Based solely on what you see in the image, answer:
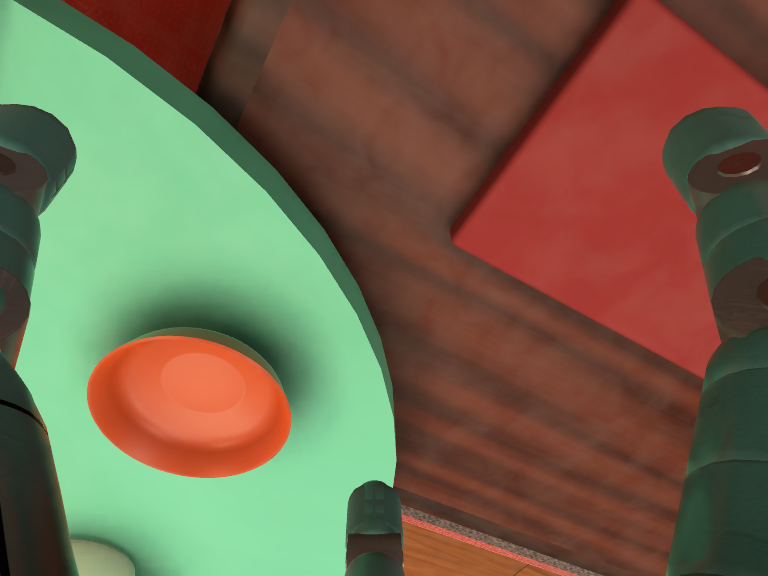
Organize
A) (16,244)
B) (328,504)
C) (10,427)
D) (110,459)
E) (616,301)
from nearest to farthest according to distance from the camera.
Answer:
1. (10,427)
2. (16,244)
3. (616,301)
4. (110,459)
5. (328,504)

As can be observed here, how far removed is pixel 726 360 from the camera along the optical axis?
0.216 feet

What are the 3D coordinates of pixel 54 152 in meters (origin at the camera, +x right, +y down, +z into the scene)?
(-0.064, -0.026, 0.102)

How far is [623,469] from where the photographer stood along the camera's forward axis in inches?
20.74

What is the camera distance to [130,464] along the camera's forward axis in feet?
1.385

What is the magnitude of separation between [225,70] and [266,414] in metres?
0.230

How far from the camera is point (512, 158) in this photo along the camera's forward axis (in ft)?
1.082

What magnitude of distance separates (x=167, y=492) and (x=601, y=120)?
43.4 centimetres

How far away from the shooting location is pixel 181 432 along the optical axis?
0.385 meters

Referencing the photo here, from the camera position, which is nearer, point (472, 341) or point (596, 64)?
point (596, 64)

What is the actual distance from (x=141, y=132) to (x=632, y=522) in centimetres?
60.4

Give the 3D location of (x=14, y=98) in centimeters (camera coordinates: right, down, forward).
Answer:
(-18.8, -9.7, 26.8)

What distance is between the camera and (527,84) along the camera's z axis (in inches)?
12.77

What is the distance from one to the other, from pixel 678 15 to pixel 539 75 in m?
0.082

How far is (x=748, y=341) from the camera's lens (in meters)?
0.065

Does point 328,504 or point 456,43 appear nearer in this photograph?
point 456,43

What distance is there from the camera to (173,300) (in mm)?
336

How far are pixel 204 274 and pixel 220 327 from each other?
41mm

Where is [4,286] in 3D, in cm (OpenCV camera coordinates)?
(-5.1, 0.0, 7.1)

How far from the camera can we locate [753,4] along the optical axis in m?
0.302

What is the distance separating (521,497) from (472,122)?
39.8 cm

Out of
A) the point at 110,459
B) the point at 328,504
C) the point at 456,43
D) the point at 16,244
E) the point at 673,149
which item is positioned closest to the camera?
the point at 16,244

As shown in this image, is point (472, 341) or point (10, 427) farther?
point (472, 341)
